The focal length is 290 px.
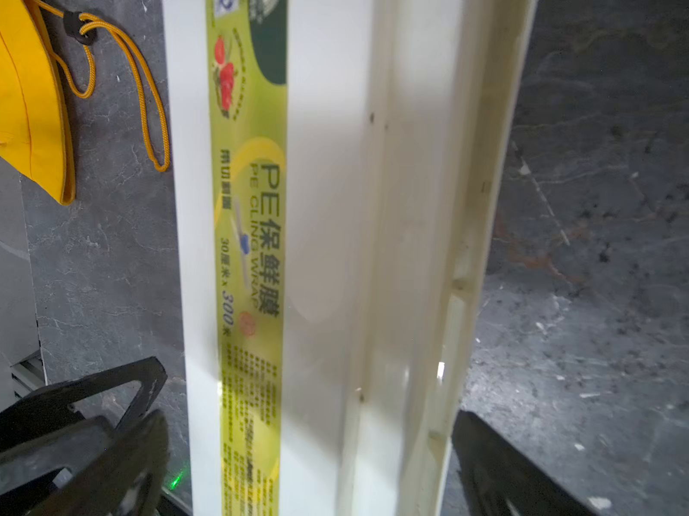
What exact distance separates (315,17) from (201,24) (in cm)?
3.9

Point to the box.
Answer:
[329,224]

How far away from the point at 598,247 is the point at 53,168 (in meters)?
0.388

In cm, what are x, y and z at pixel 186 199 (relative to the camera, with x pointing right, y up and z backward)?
(-5.4, 1.9, -9.5)

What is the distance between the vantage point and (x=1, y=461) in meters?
0.088

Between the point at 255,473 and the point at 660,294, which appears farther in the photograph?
the point at 660,294

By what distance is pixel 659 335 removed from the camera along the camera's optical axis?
131 millimetres

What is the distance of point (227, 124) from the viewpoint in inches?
3.20

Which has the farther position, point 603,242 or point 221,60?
point 603,242

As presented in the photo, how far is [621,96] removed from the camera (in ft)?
0.399

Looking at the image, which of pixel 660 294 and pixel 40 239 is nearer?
pixel 660 294

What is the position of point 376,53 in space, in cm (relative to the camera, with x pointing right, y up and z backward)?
(0.7, 4.1, -6.4)

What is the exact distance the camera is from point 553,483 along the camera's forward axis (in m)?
0.068

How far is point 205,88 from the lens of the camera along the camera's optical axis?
0.273ft

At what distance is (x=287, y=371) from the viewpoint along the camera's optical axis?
87 millimetres

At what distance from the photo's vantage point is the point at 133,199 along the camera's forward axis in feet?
0.743

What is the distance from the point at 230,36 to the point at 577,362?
18.2 cm

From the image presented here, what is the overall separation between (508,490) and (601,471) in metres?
0.117
